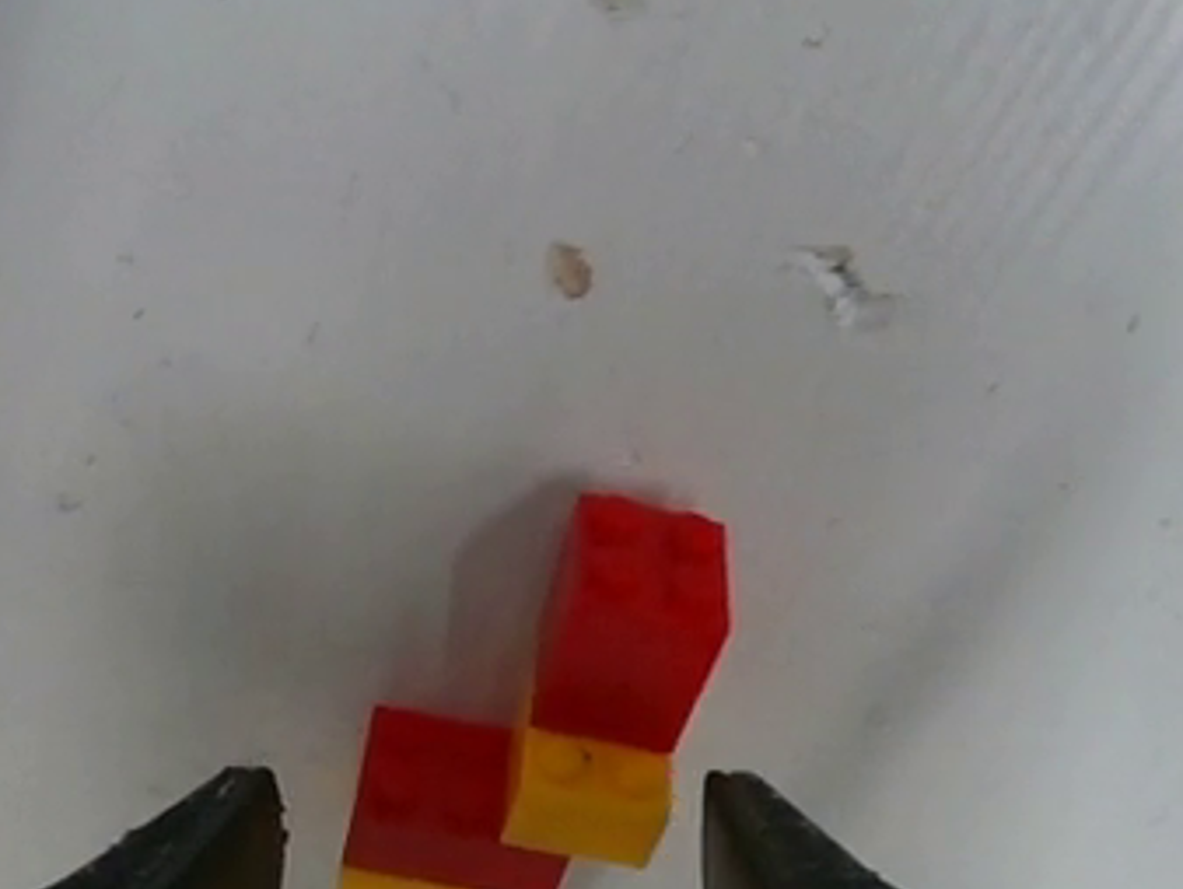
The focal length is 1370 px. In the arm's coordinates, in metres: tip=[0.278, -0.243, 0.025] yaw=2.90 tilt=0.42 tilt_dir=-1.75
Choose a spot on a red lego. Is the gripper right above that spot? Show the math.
Red lego: pixel (435, 771)
Where the gripper would land: (482, 785)
Offset right in the picture ≈ -0.005 m
Offset up in the picture ≈ 0.000 m
Picture right, in the arm's axes = (cos(yaw), sin(yaw)) = (cos(2.90), sin(2.90)) = (-0.971, 0.239)
Picture up, in the arm's axes = (-sin(yaw), cos(yaw)) = (-0.239, -0.971)
Move = offset right * picture right + offset up * picture up = -0.005 * (-0.971, 0.239) + 0.000 * (-0.239, -0.971) = (0.005, -0.001) m
Target = tip + move = (0.278, -0.243) + (0.005, -0.001) = (0.283, -0.244) m
Length of the move = sqrt(0.005^2 + (-0.001)^2) = 0.005 m
Lined up (within 0.02 m)? 0.005 < 0.02, so yes
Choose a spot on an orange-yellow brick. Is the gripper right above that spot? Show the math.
Orange-yellow brick: pixel (582, 796)
Where the gripper would land: (482, 785)
Offset right in the picture ≈ 0.011 m
Offset up in the picture ≈ 0.005 m
Picture right, in the arm's axes = (cos(yaw), sin(yaw)) = (cos(2.90), sin(2.90)) = (-0.971, 0.239)
Picture up, in the arm's axes = (-sin(yaw), cos(yaw)) = (-0.239, -0.971)
Move = offset right * picture right + offset up * picture up = 0.011 * (-0.971, 0.239) + 0.005 * (-0.239, -0.971) = (-0.012, -0.002) m
Target = tip + move = (0.278, -0.243) + (-0.012, -0.002) = (0.266, -0.245) m
Length of the move = sqrt((-0.012)^2 + (-0.002)^2) = 0.012 m
Lined up (within 0.02 m)? 0.012 < 0.02, so yes
